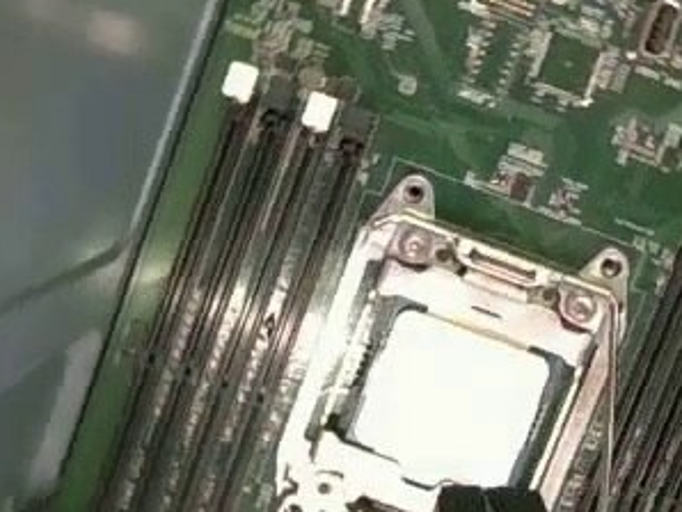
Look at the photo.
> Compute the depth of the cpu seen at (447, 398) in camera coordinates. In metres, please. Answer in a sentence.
The depth of the cpu seen at (447, 398) is 0.243 metres.
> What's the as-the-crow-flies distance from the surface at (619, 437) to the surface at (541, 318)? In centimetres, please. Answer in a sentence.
A string stretched from the surface at (619, 437) to the surface at (541, 318) would measure 4.1 centimetres.
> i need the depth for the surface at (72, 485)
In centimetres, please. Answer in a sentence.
The surface at (72, 485) sits 26.5 centimetres from the camera.
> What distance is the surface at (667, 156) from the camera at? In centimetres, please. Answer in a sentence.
The camera is separated from the surface at (667, 156) by 23.4 centimetres.
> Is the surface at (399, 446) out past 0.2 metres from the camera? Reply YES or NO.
YES
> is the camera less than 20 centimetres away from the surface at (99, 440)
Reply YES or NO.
NO
